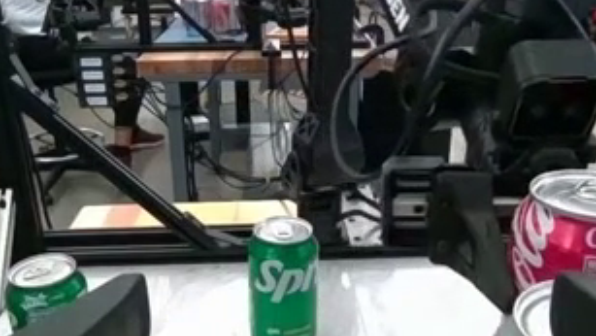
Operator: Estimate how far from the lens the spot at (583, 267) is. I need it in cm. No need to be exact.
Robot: 26 cm, roughly.
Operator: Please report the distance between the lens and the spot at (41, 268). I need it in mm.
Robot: The spot at (41, 268) sits about 533 mm away.
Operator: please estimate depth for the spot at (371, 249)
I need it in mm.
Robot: Around 808 mm.
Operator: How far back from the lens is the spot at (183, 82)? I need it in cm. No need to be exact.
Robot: I'd estimate 261 cm.
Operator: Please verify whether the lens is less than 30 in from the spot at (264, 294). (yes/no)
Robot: Yes
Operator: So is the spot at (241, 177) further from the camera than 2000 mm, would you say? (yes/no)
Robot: Yes
